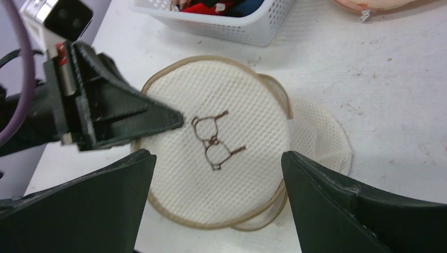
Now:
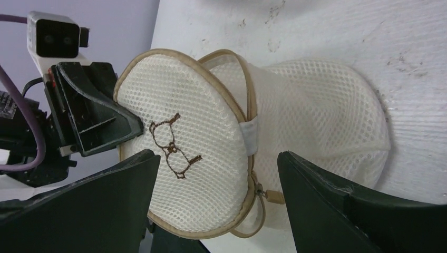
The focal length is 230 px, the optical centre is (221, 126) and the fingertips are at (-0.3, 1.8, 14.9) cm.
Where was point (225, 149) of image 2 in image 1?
[273, 141]
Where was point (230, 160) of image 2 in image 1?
[275, 150]
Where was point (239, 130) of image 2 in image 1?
[287, 126]
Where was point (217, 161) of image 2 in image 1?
[262, 150]
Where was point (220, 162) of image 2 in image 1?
[265, 152]
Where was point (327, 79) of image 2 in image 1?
[307, 111]
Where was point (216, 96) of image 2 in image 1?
[270, 98]
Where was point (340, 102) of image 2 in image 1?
[317, 126]
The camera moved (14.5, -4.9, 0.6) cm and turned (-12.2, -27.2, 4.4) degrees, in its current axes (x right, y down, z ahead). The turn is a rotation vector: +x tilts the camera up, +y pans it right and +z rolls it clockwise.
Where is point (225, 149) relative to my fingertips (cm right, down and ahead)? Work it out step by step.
Match in image 1: (273, 141)
Lens distortion: small
Corrected for the turn = (273, 141) rotated by (12.2, 27.2, -4.4) degrees = (415, 78)
Parallax in x = 415 − 225 = 190 px
Pixels from centre = 415 − 221 = 194 px
Depth = (focal length × move right − pixels from centre × move ahead) / parallax = (230 × 14.5 − 194 × 0.6) / 190 = (3335 − 116.4) / 190 = 3218.6 / 190 = 16.9 cm
Right of the camera = (x − centre x) × depth / focal length = (225 − 221) × 16.9 / 230 = 0.3 cm
Down from the camera = (y − centre y) × depth / focal length = (149 − 126) × 16.9 / 230 = 1.7 cm
From the fingertips = (right, down, depth) − fingertips = (0.3, 1.7, 16.9) − (-0.3, 1.8, 14.9) = (0.6, -0.1, 2.0) cm
Between the fingers? maybe
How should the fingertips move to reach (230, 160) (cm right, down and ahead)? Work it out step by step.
Match in image 1: (275, 150)
Lens distortion: small
Corrected for the turn = (275, 150) rotated by (12.2, 27.2, -4.4) degrees = (418, 89)
Parallax in x = 418 − 230 = 188 px
Pixels from centre = 418 − 221 = 197 px
Depth = (focal length × move right − pixels from centre × move ahead) / parallax = (230 × 14.5 − 197 × 0.6) / 188 = (3335 − 118.2) / 188 = 3216.8 / 188 = 17.1 cm
Right of the camera = (x − centre x) × depth / focal length = (230 − 221) × 17.1 / 230 = 0.7 cm
Down from the camera = (y − centre y) × depth / focal length = (160 − 126) × 17.1 / 230 = 2.5 cm
From the fingertips = (right, down, depth) − fingertips = (0.7, 2.5, 17.1) − (-0.3, 1.8, 14.9) = (1.0, 0.7, 2.2) cm
Between the fingers? no
